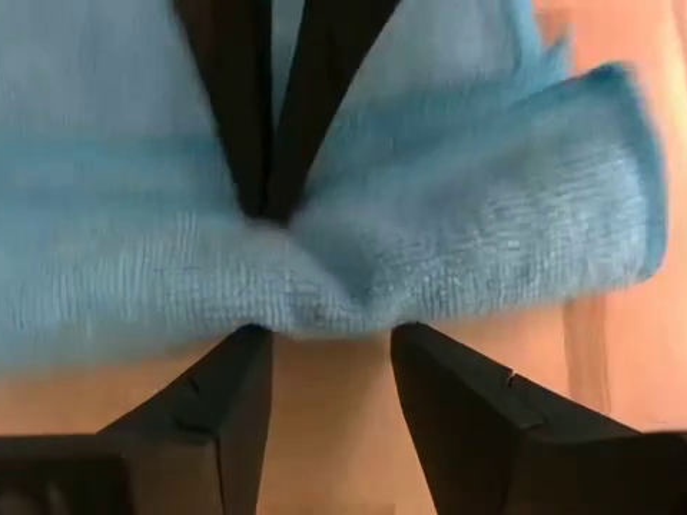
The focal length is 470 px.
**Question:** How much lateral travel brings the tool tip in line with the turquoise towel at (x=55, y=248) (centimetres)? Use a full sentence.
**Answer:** The horizontal offset in the image from the tool tip to the turquoise towel at (x=55, y=248) is 7.4 centimetres left.

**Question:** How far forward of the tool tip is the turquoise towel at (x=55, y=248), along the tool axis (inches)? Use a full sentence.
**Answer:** The along-axis distance from the fingertips to the turquoise towel at (x=55, y=248) works out to 0.6 inches.

